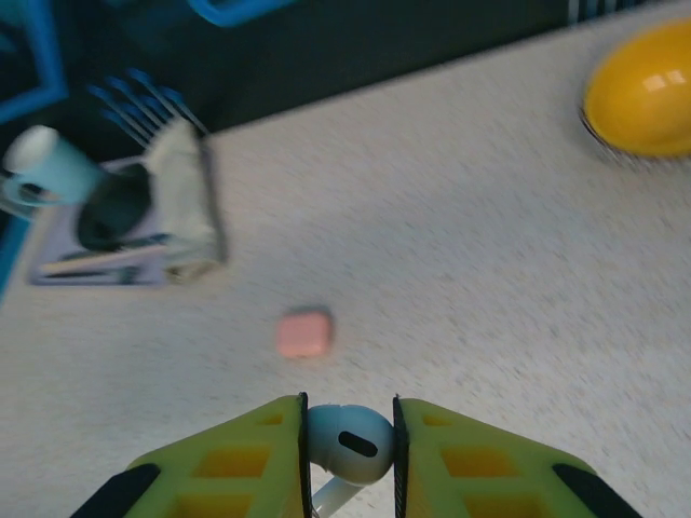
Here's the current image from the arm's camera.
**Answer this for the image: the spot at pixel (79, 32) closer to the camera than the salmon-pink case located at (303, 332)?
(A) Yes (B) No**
B

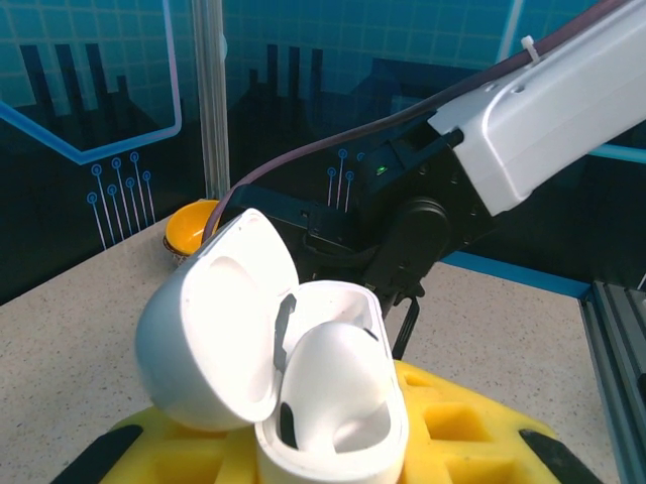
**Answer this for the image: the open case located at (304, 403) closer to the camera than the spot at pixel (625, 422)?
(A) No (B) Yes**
B

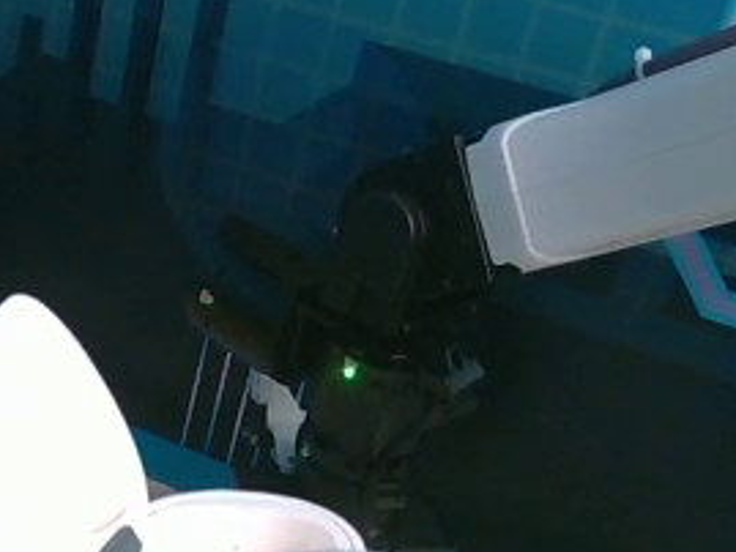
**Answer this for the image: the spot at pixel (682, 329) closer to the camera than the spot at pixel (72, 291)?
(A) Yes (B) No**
A

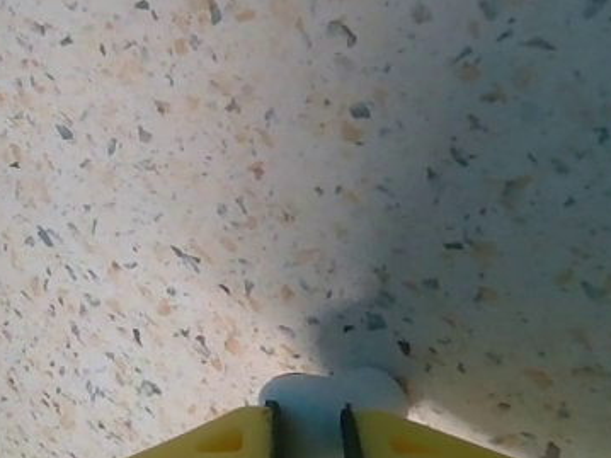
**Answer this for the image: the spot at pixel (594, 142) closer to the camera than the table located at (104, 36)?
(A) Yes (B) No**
A

